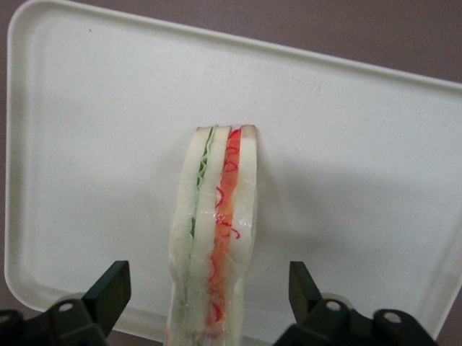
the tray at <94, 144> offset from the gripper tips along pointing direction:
8 cm
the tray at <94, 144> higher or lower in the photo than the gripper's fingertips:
Higher
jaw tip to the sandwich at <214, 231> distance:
3 cm
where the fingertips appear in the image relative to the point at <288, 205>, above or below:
Below
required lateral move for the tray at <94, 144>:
Left
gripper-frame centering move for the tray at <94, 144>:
10 cm to the left, 7 cm up
